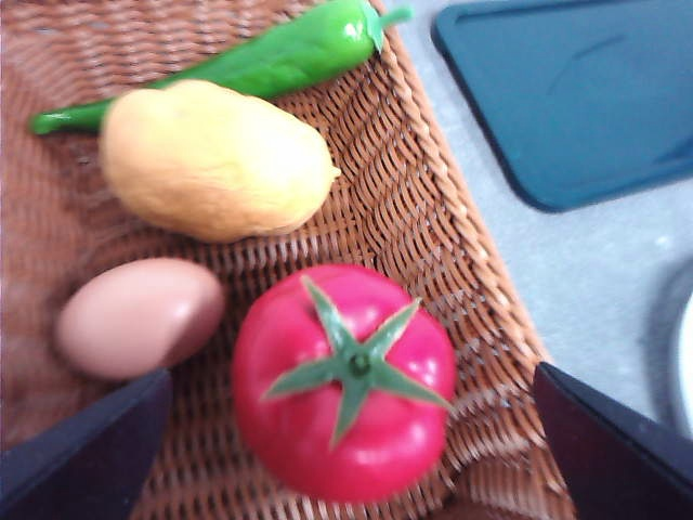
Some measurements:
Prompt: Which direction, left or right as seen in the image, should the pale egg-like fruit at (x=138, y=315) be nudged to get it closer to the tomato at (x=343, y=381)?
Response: right

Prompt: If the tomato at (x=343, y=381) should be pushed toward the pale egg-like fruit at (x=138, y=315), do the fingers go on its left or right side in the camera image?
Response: right

